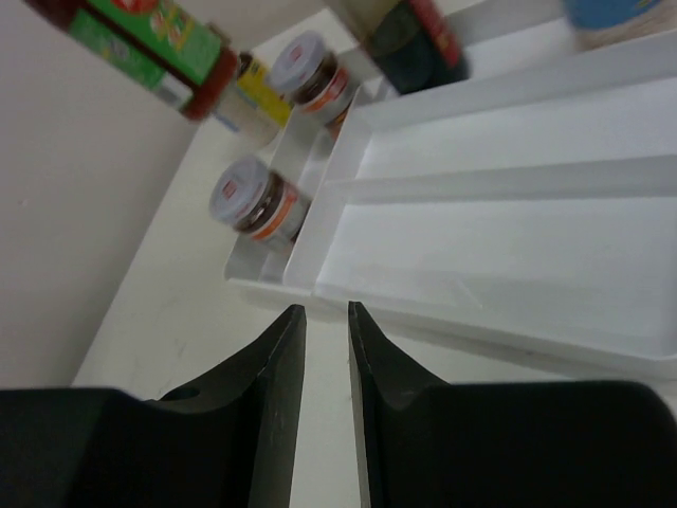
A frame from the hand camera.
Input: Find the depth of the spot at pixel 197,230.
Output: 586mm.
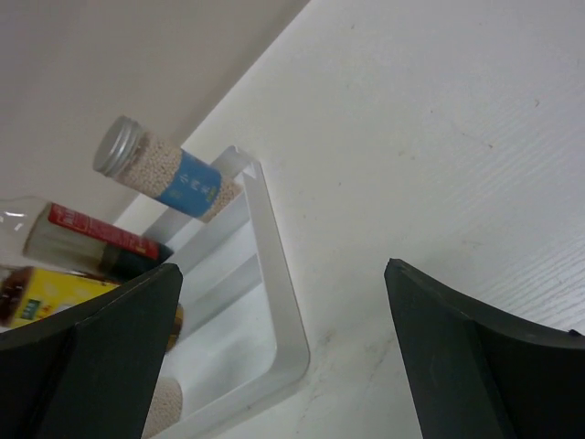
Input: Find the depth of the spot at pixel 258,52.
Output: 575mm.
